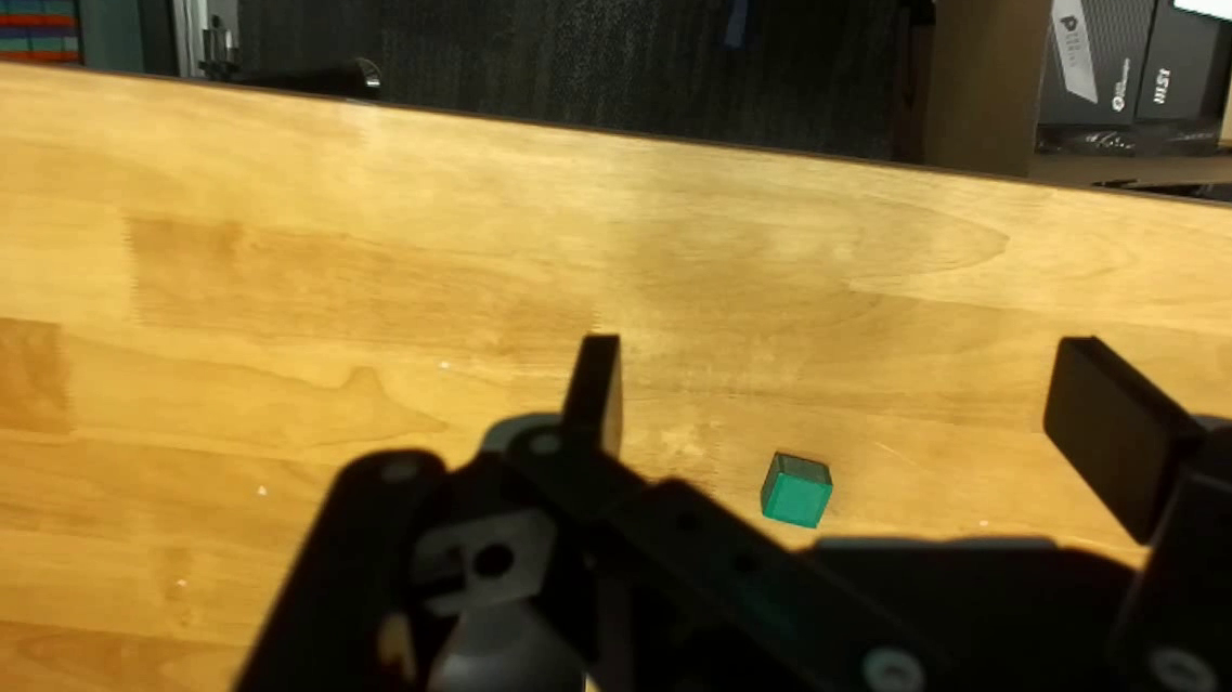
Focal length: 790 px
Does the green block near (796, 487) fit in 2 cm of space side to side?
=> no
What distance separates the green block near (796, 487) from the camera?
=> The depth is 47.7 cm.
